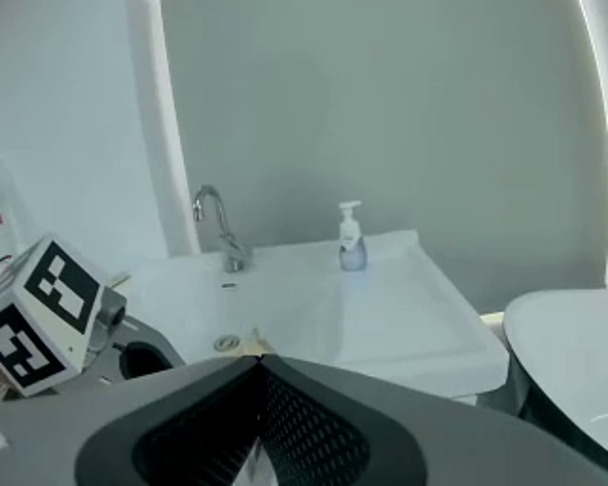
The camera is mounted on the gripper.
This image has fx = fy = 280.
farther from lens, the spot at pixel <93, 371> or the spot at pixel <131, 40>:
The spot at pixel <131, 40>.
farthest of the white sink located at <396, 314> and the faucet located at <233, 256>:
The faucet.
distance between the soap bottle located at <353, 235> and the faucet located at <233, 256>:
0.33 metres.
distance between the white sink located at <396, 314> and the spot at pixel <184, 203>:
0.83 metres.
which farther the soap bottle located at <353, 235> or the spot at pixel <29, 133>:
The spot at pixel <29, 133>.
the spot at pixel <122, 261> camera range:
0.94 metres.
